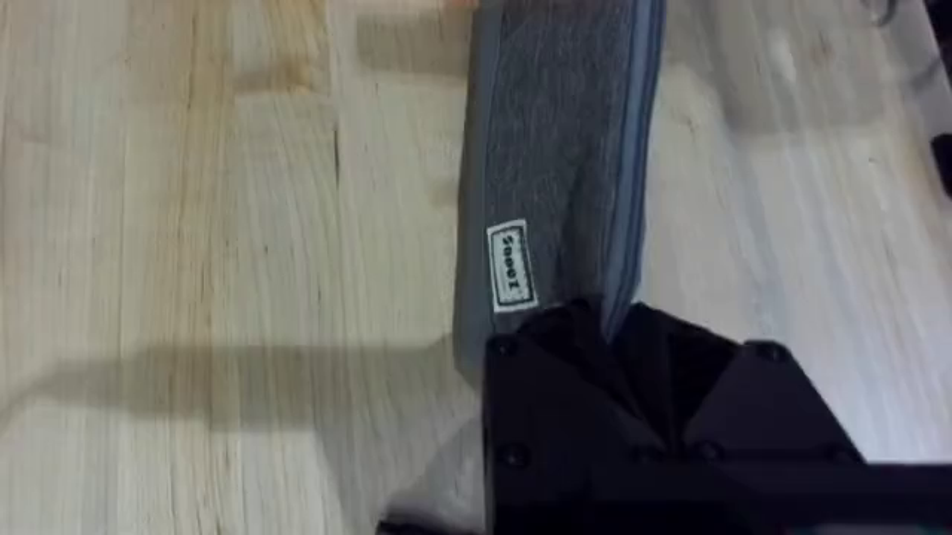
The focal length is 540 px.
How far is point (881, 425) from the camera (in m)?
0.312
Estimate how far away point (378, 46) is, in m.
0.284
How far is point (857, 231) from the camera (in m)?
0.344
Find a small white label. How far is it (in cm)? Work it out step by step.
Position in the image: (510, 269)
Edge pixels: (507, 222), (516, 310)
Span in the image = sqrt((516 - 507)^2 + (310 - 222)^2) = 88 px
Physical span: about 3.8 cm
Distance from the camera = focal length * physical span / span in the image = 540 * 3.8 / 88 = 23.3 cm
